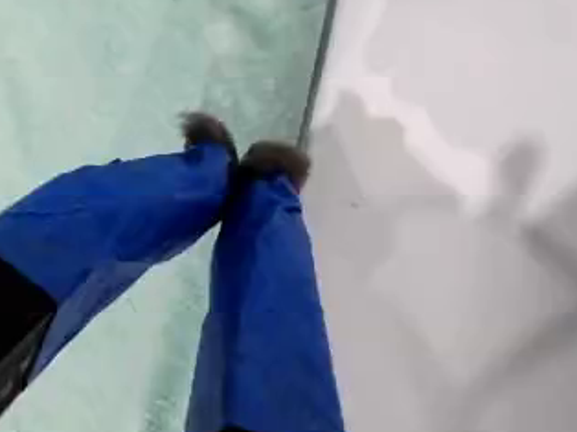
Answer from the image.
(1) At what distance from the camera does point [506, 10] appear? Roughly is fine.
Solution: 0.21 m
(2) What's the extra depth of point [21, 166] beyond point [120, 396]? Roughly is fine.
Solution: 0.04 m
(3) Which is closest to the camera between point [19, 10] and point [320, 144]?
Solution: point [320, 144]
